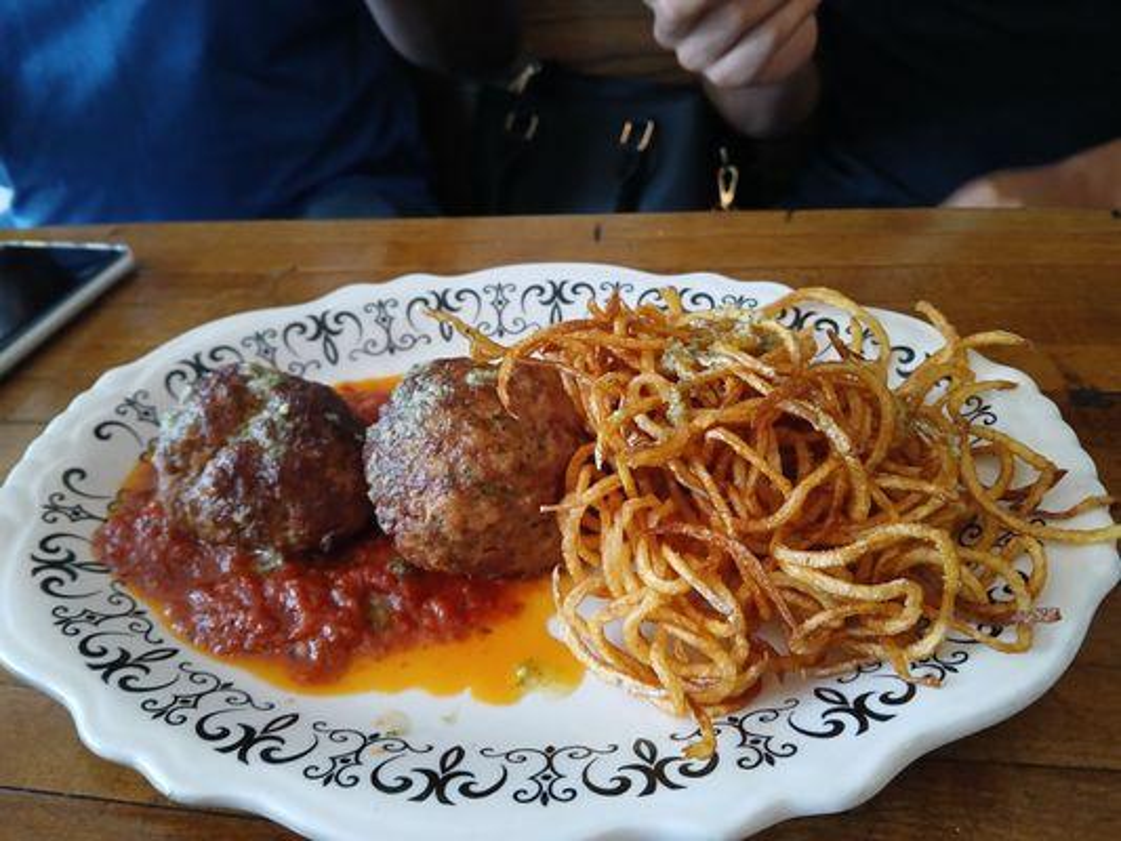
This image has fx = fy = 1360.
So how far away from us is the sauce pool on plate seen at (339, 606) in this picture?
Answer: It's 40.5 cm away.
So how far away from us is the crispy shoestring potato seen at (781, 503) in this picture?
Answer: It's 37.9 cm away.
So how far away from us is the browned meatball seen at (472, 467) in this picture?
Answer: It's 38.9 cm away.
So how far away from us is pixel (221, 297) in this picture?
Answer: It's 56.5 cm away.
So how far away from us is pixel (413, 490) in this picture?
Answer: It's 39.5 cm away.
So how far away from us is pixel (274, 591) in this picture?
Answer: It's 41.2 cm away.
